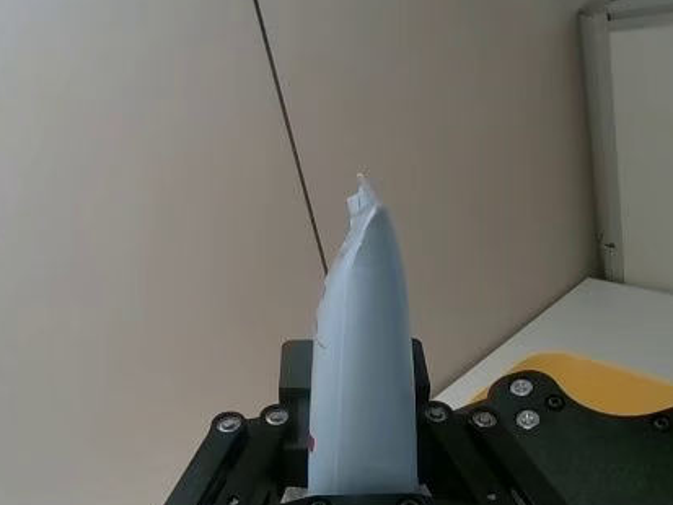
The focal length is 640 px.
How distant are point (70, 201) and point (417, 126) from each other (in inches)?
13.05

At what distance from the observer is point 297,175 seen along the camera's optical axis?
0.538 metres

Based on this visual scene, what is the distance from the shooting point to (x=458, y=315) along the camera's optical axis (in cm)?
72.3

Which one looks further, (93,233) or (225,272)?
(225,272)

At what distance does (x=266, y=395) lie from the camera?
0.560 meters

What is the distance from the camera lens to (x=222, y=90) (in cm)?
47.8

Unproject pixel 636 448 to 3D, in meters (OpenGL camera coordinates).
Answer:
(0.064, -0.042, -0.134)

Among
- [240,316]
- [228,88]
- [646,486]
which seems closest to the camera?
[646,486]

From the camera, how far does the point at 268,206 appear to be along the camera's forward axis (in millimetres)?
523

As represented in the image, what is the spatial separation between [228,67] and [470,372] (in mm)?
457

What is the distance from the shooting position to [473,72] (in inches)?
25.74

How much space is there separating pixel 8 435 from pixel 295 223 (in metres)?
0.268

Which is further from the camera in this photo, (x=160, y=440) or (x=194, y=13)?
(x=160, y=440)

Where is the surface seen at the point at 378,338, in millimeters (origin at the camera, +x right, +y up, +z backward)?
(9, -19, -142)

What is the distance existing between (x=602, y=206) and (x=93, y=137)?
655 millimetres

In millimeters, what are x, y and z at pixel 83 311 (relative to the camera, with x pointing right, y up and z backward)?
(-173, -41, -436)

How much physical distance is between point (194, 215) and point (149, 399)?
0.474ft

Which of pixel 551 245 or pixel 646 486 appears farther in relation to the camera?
pixel 551 245

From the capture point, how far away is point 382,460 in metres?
0.136

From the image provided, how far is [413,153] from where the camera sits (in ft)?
2.040

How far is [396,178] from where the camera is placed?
24.17 inches

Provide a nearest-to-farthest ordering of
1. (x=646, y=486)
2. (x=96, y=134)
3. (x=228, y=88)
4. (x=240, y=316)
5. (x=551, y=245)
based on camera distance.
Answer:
(x=646, y=486)
(x=96, y=134)
(x=228, y=88)
(x=240, y=316)
(x=551, y=245)

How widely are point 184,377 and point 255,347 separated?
0.067m
